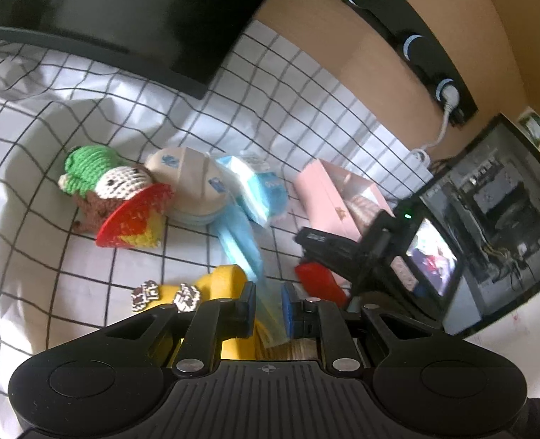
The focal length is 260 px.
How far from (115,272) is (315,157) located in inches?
15.60

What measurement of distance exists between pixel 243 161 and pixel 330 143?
0.228 m

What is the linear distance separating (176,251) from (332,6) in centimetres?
41.8

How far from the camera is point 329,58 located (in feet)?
1.254

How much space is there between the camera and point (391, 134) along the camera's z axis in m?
0.493

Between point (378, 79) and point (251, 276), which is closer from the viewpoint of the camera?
point (251, 276)

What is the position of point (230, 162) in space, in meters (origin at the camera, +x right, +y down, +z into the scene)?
(-0.049, -0.071, 0.321)

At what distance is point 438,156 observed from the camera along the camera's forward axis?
21.72 inches

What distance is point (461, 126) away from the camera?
0.492 metres

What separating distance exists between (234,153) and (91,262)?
10.38 inches

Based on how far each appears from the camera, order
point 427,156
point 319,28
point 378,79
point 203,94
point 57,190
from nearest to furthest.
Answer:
point 57,190, point 203,94, point 319,28, point 378,79, point 427,156

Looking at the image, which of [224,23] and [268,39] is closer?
[224,23]

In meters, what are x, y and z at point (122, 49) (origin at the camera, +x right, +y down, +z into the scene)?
(-0.154, -0.179, 0.202)

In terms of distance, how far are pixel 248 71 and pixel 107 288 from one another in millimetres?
348

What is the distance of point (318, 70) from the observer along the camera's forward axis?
1.298ft

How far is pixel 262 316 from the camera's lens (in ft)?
0.703

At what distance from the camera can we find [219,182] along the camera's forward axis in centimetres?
28.6

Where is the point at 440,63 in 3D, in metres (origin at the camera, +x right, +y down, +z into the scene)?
(0.324, -0.299, 0.361)

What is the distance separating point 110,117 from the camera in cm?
26.0

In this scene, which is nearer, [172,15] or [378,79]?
[172,15]

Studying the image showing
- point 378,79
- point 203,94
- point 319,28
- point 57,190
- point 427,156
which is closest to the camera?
point 57,190

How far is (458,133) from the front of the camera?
0.509 metres

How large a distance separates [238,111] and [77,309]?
32.5 centimetres
